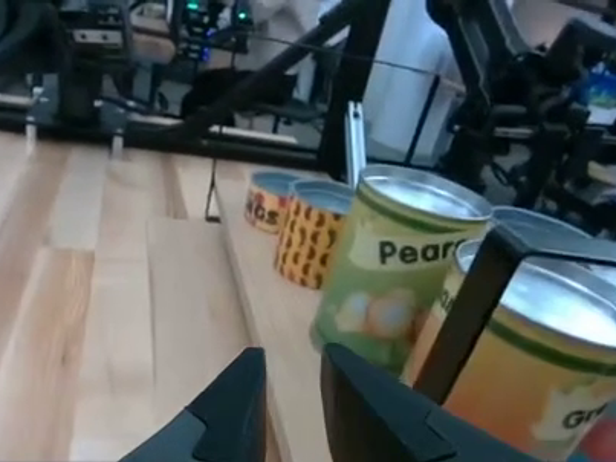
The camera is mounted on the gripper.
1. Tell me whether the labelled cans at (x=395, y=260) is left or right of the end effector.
Going by the photo, right.
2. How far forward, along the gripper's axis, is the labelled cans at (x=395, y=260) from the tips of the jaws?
13.4cm forward.
